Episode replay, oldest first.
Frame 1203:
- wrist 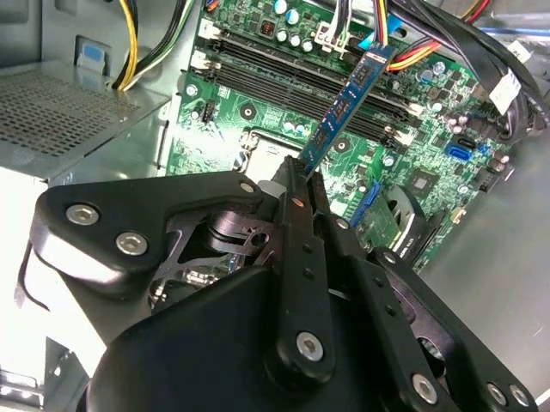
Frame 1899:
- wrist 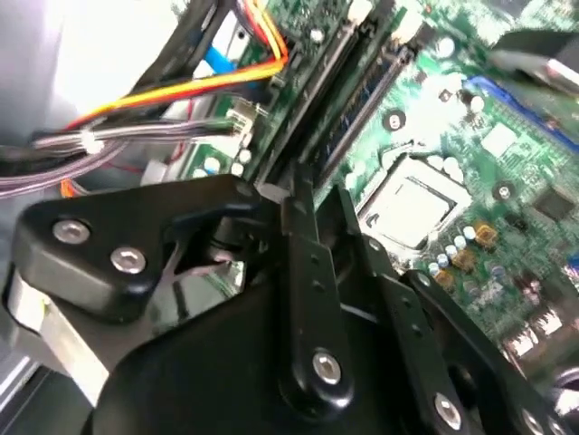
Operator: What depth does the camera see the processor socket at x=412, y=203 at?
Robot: ~7.7 in
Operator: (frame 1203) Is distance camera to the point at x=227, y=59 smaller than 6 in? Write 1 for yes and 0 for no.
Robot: 0
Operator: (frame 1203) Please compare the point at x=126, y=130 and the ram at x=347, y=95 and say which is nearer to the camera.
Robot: the ram at x=347, y=95
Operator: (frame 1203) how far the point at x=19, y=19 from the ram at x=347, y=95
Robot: ~8.7 in
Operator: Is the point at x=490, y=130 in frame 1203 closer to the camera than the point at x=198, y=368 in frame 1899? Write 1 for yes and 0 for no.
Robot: 0
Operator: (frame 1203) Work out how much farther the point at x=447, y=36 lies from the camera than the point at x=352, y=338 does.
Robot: ~3.1 in
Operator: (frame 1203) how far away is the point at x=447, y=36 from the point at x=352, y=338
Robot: ~6.0 in
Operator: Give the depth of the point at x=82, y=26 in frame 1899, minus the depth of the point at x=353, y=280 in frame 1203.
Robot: 3.3 in
